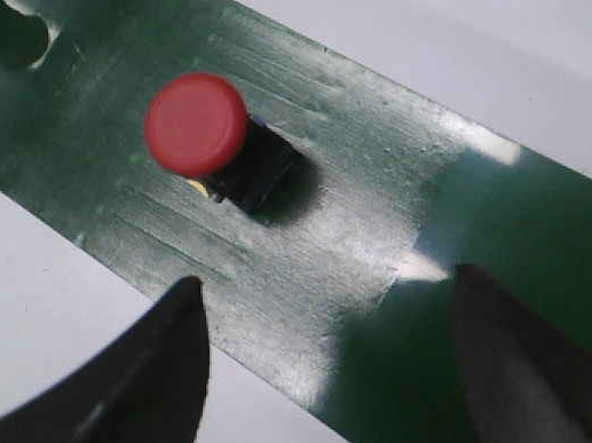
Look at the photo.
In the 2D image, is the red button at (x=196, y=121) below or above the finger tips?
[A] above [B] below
A
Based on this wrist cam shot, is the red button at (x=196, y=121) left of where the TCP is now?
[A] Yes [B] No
A
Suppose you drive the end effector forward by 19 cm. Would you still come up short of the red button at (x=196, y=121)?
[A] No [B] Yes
A
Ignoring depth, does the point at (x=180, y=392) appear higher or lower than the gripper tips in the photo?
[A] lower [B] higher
A
